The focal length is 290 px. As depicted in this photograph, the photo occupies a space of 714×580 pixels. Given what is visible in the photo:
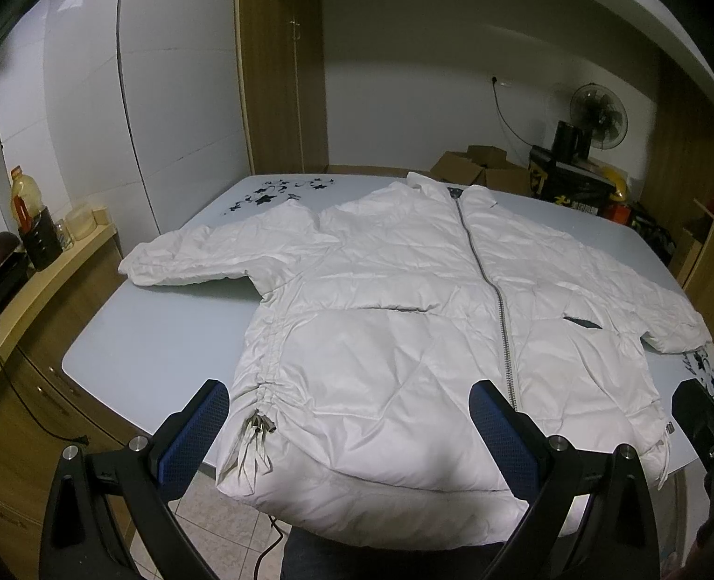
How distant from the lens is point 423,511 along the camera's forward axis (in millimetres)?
165

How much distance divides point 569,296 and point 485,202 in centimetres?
31.8

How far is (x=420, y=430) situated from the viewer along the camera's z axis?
21.3cm

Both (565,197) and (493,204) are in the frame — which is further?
(565,197)

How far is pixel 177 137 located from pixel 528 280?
2.667 feet

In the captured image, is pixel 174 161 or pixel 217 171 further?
pixel 217 171

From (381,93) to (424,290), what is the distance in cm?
191.0

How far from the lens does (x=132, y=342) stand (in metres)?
0.33

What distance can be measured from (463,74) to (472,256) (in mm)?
1816

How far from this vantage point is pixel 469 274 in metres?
0.37

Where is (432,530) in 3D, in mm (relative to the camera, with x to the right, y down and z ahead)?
(58, 177, 154)

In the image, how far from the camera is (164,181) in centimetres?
54.0

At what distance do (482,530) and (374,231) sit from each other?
41.2 cm

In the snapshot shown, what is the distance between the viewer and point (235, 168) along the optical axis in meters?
0.84

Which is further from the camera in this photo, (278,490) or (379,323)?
(379,323)

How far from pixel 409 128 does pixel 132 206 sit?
5.962 ft

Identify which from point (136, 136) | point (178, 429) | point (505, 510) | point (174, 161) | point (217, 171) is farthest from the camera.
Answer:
point (217, 171)

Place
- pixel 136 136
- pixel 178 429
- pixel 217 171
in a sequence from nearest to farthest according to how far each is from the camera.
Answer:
pixel 178 429 < pixel 136 136 < pixel 217 171

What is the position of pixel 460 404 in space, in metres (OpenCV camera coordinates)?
(0.094, 0.103, 0.234)

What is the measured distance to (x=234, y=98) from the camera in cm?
74.6

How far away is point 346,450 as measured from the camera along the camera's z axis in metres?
0.20

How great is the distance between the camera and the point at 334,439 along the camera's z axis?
20.1cm

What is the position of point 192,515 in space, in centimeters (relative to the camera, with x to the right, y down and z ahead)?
(-51.4, 70.9, 58.7)
